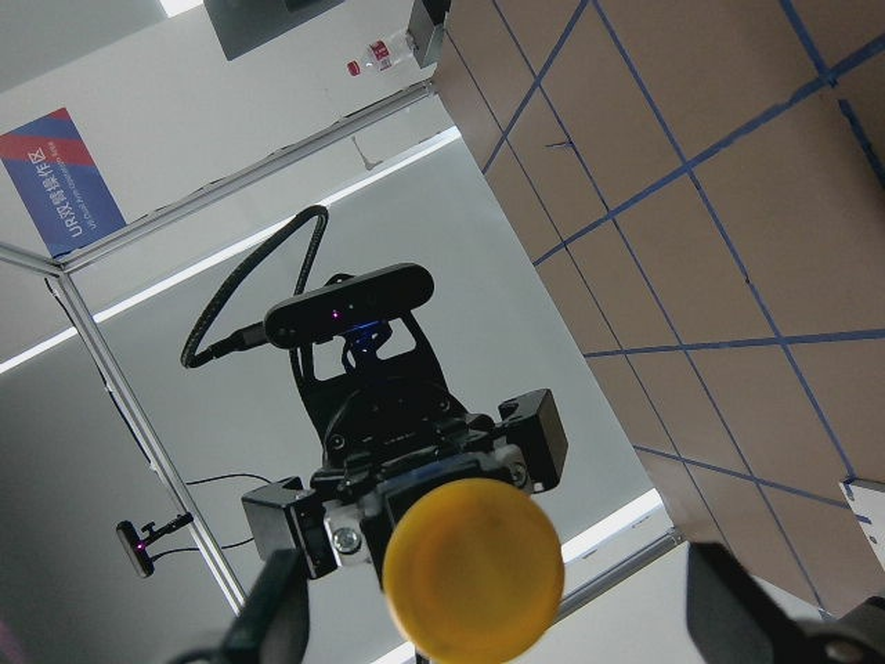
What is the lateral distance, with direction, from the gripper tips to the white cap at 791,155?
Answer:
I don't see the white cap anywhere in the frame.
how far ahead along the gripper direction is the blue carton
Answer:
There isn't a blue carton in this view.
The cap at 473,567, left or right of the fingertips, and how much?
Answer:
The off-center distance of the cap at 473,567 from the gripper centerline is 0.5 cm to the left.
